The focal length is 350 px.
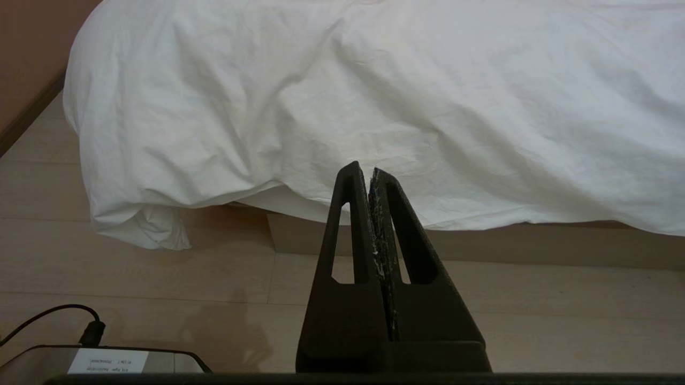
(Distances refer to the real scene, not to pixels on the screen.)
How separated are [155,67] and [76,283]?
0.668m

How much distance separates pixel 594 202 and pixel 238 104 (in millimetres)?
436

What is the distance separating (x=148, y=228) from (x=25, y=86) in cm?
97.0

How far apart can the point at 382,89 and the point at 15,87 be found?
4.099 feet

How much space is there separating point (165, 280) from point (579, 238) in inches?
37.08

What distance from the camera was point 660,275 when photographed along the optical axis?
2.763 feet

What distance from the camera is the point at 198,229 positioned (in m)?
0.884

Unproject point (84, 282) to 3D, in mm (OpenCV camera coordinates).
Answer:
(-596, 199, 790)

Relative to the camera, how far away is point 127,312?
29.49 inches

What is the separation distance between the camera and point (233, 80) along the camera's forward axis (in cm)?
37.8

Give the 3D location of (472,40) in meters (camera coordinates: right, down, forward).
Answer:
(0.137, -0.164, 0.366)

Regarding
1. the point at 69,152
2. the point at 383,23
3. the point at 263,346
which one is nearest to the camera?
the point at 383,23

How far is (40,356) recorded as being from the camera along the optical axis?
17.89 inches

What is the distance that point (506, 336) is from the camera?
0.746m

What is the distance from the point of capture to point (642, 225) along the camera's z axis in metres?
0.449

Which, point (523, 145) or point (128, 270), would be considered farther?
point (128, 270)

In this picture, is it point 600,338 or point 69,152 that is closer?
point 600,338

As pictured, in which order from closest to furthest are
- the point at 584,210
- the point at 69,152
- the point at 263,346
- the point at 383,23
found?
the point at 383,23
the point at 584,210
the point at 263,346
the point at 69,152

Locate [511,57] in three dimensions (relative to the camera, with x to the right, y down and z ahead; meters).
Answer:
(0.178, -0.147, 0.367)

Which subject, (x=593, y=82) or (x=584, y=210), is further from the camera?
(x=584, y=210)

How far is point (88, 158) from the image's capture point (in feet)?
1.347

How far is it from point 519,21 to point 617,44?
11.2cm

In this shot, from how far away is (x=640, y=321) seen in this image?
2.541ft
